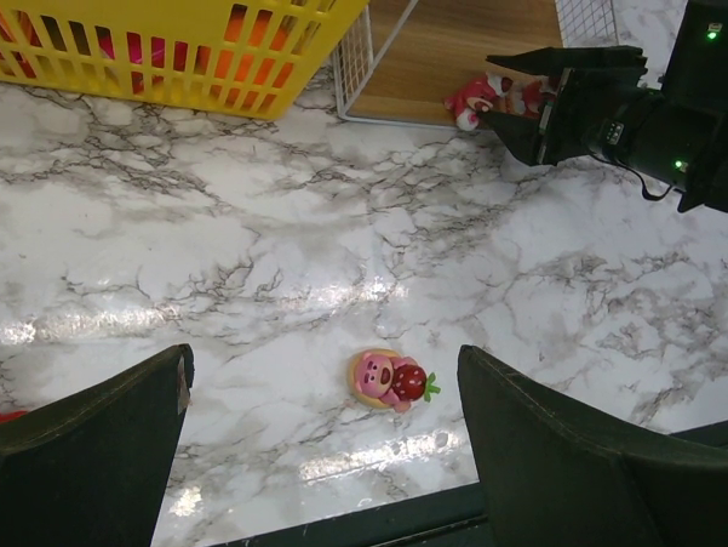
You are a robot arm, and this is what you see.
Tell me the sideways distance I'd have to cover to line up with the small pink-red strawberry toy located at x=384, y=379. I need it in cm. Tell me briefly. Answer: 4.1 centimeters to the right or so.
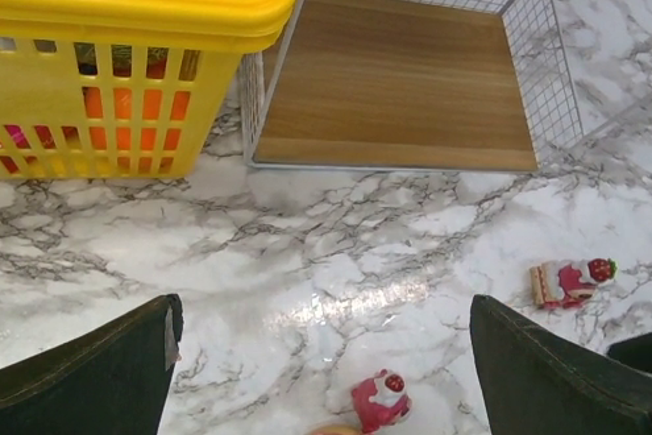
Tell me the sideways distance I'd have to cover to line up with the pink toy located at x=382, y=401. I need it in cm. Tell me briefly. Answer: 3.2 centimeters to the right or so.
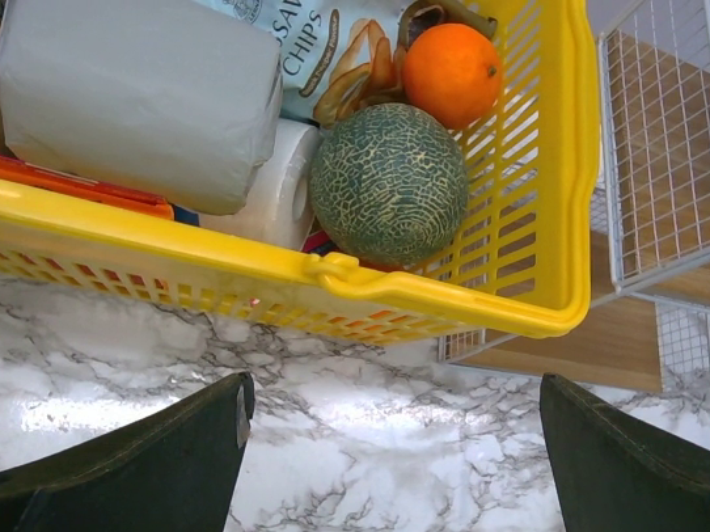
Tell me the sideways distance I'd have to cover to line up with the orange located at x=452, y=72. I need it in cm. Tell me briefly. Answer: 3.3 centimeters to the right or so.
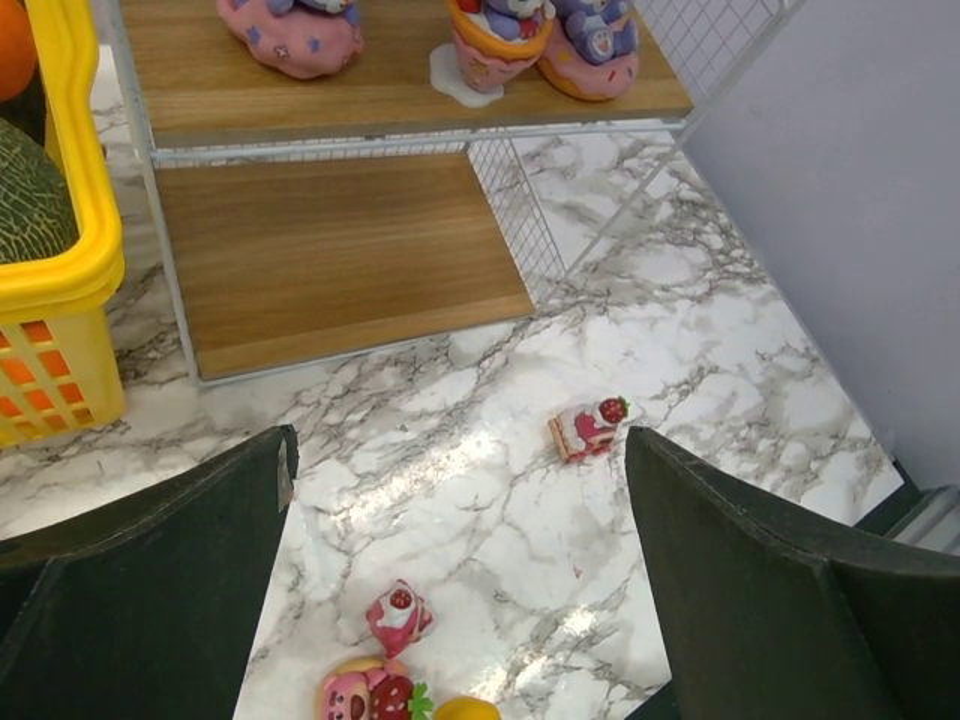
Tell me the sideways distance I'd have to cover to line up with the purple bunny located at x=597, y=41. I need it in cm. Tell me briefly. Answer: 6.3 centimeters to the right or so.
